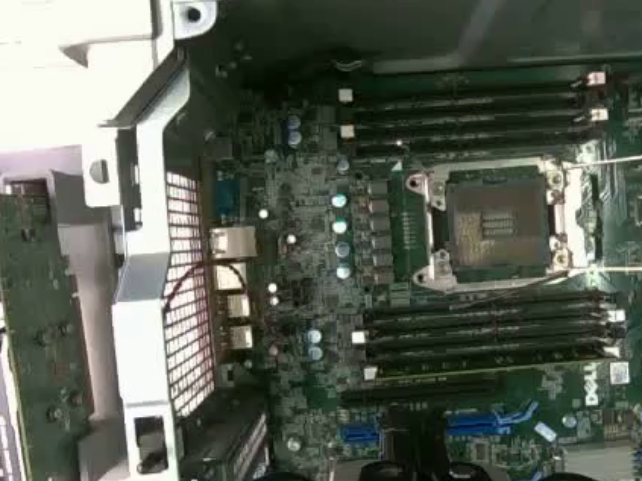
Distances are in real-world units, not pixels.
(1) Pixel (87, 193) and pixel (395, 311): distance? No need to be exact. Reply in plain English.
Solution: They're about 7 in apart.
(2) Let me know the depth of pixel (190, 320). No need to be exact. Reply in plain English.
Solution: About 12 in from the camera.
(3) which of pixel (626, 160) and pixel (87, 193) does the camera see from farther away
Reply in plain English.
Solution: It would be pixel (626, 160).
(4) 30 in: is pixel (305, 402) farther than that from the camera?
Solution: nope
